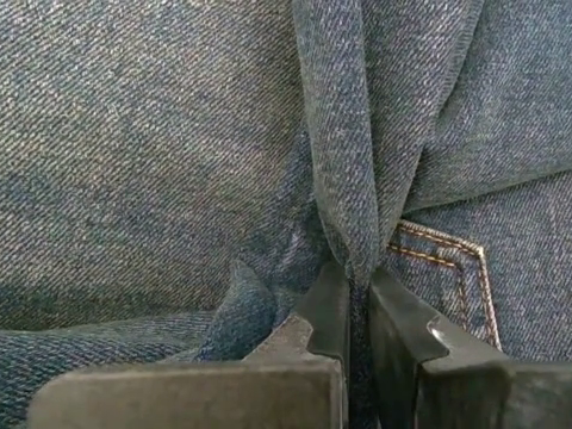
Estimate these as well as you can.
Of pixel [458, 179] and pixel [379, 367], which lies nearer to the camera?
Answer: It looks like pixel [379, 367] is nearer.
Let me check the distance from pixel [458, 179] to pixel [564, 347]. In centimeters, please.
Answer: I'd say 5.3 cm.
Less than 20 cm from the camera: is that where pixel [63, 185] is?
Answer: yes
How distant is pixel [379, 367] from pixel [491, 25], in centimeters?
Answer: I get 9.2 cm.
